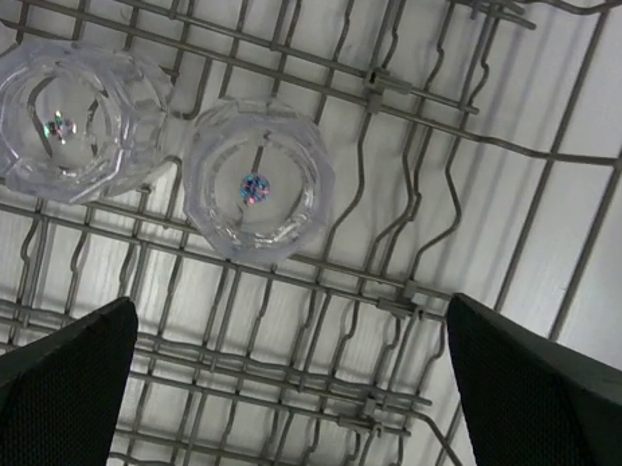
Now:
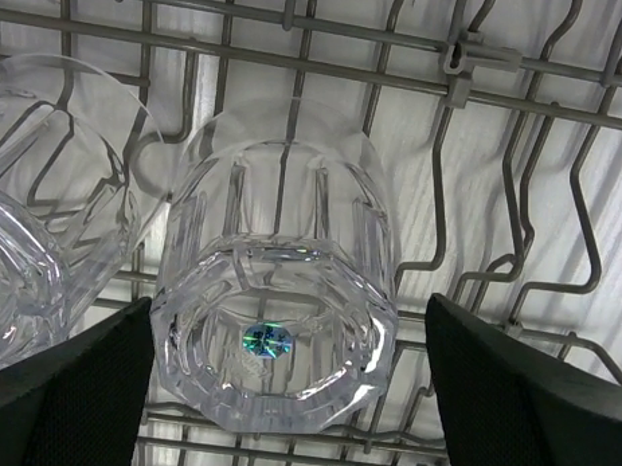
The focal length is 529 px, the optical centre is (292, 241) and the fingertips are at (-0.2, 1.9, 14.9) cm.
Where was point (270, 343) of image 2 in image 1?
[257, 191]
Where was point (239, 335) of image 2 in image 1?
[239, 179]
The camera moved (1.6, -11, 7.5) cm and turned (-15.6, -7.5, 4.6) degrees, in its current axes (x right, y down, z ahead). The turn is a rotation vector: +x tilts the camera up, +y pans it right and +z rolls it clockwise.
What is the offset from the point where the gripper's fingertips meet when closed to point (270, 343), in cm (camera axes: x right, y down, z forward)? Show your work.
Match in image 1: (257, 191)
Lens distortion: small
Without the rotation = (257, 191) rotated by (15.6, 7.5, -4.6) degrees = (316, 38)
Parallax in y = 38 − 343 = -305 px
Pixels from centre = 38 − 241 = -203 px
Depth = (focal length × move down − pixels from centre × move ahead) / parallax = (529 × (-11) − (-203) × 7.5) / (-305) = (-5819 − (-1522.5)) / (-305) = -4296.5 / (-305) = 14.1 cm
Right of the camera = (x − centre x) × depth / focal length = (270 − 292) × 14.1 / 529 = -0.6 cm
Down from the camera = (y − centre y) × depth / focal length = (343 − 241) × 14.1 / 529 = 2.7 cm
From the fingertips = (right, down, depth) − fingertips = (-0.6, 2.7, 14.1) − (-0.2, 1.9, 14.9) = (-0.4, 0.8, -0.8) cm
Between the fingers? yes
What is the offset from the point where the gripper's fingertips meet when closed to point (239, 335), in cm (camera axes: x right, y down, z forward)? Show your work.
Match in image 1: (239, 179)
Lens distortion: small
Without the rotation = (239, 179) rotated by (15.6, 7.5, -4.6) degrees = (296, 27)
Parallax in y = 27 − 335 = -308 px
Pixels from centre = 27 − 241 = -214 px
Depth = (focal length × move down − pixels from centre × move ahead) / parallax = (529 × (-11) − (-214) × 7.5) / (-308) = (-5819 − (-1605)) / (-308) = -4214 / (-308) = 13.7 cm
Right of the camera = (x − centre x) × depth / focal length = (239 − 292) × 13.7 / 529 = -1.4 cm
Down from the camera = (y − centre y) × depth / focal length = (335 − 241) × 13.7 / 529 = 2.4 cm
From the fingertips = (right, down, depth) − fingertips = (-1.4, 2.4, 13.7) − (-0.2, 1.9, 14.9) = (-1.2, 0.5, -1.2) cm
Between the fingers? yes
